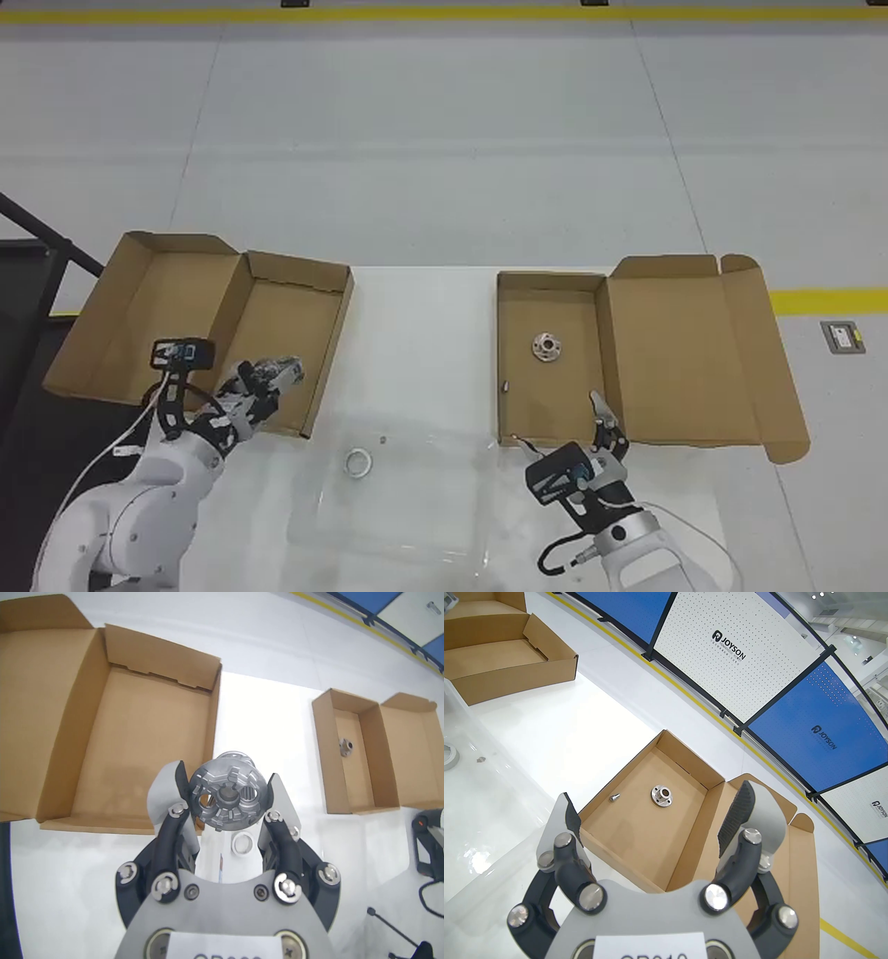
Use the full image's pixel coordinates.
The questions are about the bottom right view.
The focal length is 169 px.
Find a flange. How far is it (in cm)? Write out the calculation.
Pixel: (661, 793)
Opposite edges: (651, 799), (671, 793)
Apparent size = sqrt((671 - 651)^2 + (799 - 793)^2) = 21 px
Physical size: about 4.7 cm
Depth = focal length * physical size / apparent size = 169 * 4.7 / 21 = 37.8 cm
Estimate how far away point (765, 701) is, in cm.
150.8
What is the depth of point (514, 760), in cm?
29.1
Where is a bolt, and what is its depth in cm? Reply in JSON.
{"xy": [614, 797], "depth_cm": 33.6}
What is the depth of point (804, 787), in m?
1.90
